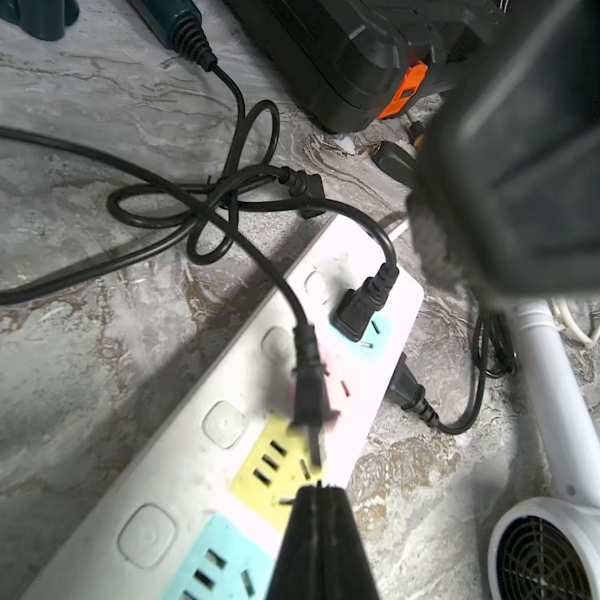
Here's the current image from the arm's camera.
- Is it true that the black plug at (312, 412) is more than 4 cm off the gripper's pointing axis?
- No.
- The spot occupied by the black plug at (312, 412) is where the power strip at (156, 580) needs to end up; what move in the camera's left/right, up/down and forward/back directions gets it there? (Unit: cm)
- 4.8 cm right / 3.8 cm up / 4.0 cm forward.
